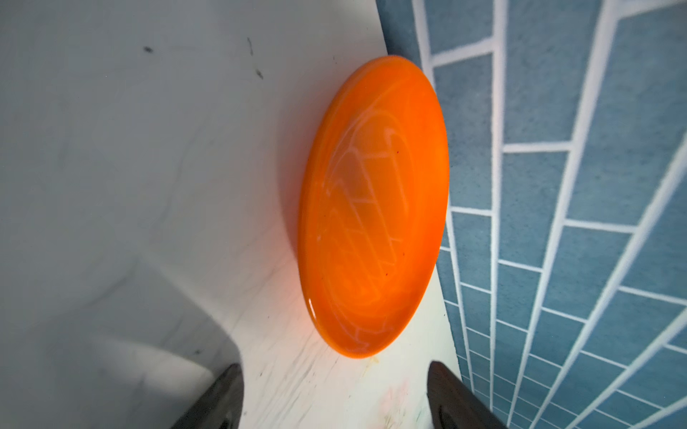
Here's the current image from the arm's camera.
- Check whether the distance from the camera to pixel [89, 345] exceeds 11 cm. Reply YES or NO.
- NO
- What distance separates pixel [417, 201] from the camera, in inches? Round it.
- 7 in
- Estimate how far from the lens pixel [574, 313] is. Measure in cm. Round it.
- 24 cm
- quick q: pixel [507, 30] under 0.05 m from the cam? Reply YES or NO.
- NO
